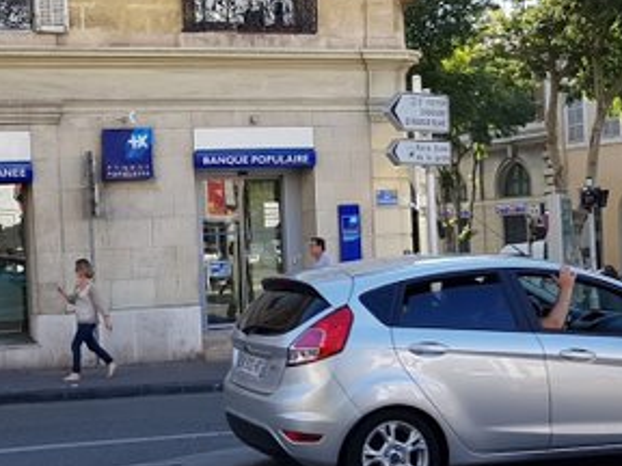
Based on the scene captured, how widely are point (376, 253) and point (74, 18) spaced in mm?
5925

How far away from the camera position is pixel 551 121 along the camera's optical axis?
23809mm

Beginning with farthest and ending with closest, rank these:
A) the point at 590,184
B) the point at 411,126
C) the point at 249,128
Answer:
the point at 590,184, the point at 249,128, the point at 411,126

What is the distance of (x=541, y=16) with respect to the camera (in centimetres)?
2351

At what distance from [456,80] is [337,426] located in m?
26.2

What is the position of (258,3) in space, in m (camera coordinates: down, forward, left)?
(-3.53, 19.01, 0.82)

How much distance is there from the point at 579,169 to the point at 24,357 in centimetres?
3648

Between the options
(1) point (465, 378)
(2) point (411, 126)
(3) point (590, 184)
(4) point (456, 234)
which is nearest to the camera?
(1) point (465, 378)

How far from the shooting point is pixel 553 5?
2275 centimetres

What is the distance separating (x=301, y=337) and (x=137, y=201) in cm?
1081

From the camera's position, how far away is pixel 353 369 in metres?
7.49

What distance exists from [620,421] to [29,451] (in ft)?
16.2

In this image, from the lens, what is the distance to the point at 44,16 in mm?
17701

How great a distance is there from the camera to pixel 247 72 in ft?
61.3

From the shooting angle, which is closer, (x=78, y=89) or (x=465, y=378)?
(x=465, y=378)

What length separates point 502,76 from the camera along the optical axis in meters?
27.4

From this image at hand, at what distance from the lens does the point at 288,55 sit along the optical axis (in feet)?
61.7

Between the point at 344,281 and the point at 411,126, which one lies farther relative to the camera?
the point at 411,126

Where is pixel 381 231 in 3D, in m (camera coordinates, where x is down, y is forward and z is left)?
(-0.01, 19.50, -1.10)

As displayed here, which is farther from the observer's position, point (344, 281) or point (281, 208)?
point (281, 208)

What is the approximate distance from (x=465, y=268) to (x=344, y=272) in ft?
2.59

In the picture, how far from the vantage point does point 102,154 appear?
17.8 m

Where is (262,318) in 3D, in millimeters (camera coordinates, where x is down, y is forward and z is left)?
(576, 8282, 329)
